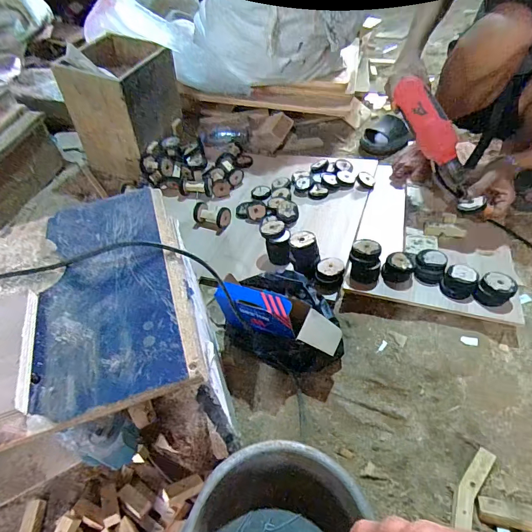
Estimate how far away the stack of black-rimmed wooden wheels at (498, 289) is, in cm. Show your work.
Edge pixels: (474, 289), (517, 289)
True size ~ 7.2 cm
Size in pixels = 517 - 474 = 43 px
Focal length ~ 370 px
Distance = focal length * true size / size in pixels = 370 * 7.2 / 43 = 62.0 cm
